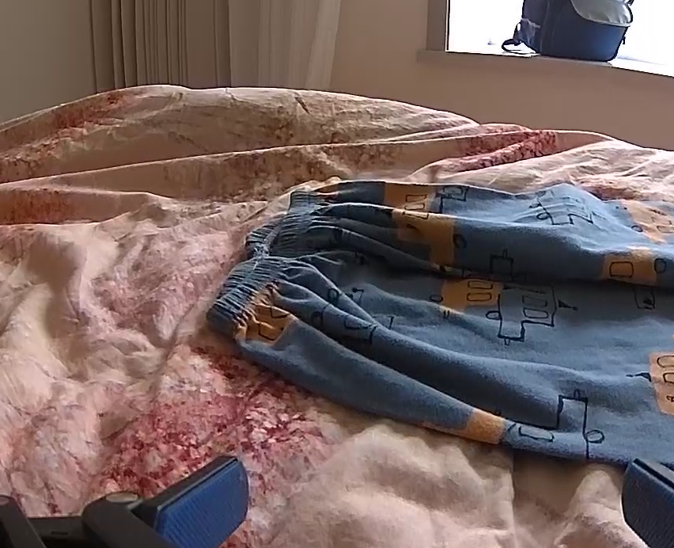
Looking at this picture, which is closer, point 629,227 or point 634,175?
point 629,227

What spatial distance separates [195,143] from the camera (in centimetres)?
61.7

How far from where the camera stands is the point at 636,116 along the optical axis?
1.584 metres

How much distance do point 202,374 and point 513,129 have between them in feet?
1.648

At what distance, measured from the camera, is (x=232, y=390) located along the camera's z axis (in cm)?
28.8

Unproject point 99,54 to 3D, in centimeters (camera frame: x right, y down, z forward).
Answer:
(-98.1, -88.2, 211.8)

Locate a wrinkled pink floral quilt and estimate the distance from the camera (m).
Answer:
[34, 326], 0.343 m

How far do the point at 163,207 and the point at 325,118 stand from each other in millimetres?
218

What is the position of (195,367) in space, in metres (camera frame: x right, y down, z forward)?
(-0.074, 0.047, 0.297)

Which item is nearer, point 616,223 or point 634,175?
point 616,223

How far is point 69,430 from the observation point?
0.254 m

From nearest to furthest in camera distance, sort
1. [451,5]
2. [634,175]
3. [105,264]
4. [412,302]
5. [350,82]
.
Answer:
[412,302] → [105,264] → [634,175] → [451,5] → [350,82]

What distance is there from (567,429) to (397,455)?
0.078 metres

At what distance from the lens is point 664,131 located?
1.558 meters

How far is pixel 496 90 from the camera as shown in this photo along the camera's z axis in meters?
1.740

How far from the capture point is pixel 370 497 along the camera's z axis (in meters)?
0.215

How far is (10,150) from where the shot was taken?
64.3cm

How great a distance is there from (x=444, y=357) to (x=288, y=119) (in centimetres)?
42.5
